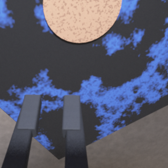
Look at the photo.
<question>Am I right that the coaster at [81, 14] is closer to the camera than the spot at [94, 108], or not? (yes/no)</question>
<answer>Yes</answer>
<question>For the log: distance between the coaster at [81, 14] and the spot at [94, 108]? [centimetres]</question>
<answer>16.4 centimetres</answer>
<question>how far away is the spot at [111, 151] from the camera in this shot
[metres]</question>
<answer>1.781 metres</answer>
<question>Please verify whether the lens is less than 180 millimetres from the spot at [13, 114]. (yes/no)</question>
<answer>No</answer>
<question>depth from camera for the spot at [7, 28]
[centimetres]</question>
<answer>23.7 centimetres</answer>
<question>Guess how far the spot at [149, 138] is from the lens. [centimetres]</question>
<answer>180.9 centimetres</answer>
